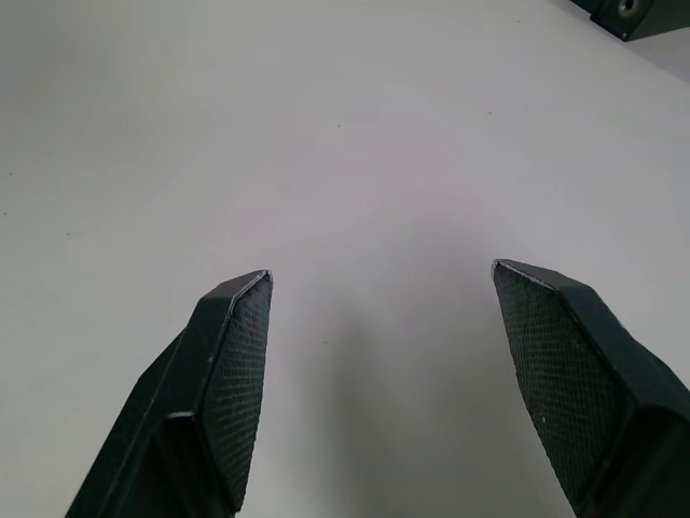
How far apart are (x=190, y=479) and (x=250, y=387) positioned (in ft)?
0.067

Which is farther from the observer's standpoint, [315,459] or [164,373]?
[315,459]

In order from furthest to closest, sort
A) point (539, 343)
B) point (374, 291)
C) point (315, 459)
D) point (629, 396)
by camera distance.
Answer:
point (374, 291) > point (315, 459) > point (539, 343) > point (629, 396)

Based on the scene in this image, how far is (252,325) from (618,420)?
2.43 inches

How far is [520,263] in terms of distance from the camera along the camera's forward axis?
0.316 feet

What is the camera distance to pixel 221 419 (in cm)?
6.5

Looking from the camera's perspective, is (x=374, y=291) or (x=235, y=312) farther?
(x=374, y=291)

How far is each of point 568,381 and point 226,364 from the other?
5.6 cm

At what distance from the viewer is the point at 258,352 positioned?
85 millimetres

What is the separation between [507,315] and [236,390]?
62 mm

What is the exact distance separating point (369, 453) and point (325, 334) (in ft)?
0.130

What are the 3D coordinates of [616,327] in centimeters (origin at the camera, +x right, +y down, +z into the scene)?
(4.3, 1.1, 6.5)

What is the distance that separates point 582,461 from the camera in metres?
0.065

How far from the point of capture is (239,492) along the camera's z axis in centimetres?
7.0

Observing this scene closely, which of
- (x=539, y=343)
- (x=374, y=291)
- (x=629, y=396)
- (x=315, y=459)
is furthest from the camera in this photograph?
(x=374, y=291)

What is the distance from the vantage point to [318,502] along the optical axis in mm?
110

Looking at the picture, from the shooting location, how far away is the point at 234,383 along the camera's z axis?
7.0cm

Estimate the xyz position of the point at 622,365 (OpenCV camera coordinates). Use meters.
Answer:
(0.040, 0.015, 0.059)

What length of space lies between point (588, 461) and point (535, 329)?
0.024 metres

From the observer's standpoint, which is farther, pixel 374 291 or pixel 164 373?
pixel 374 291

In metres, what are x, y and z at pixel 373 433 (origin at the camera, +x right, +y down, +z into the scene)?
(0.010, 0.051, 0.124)

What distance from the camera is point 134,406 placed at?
0.059 meters

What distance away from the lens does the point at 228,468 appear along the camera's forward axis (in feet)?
0.216
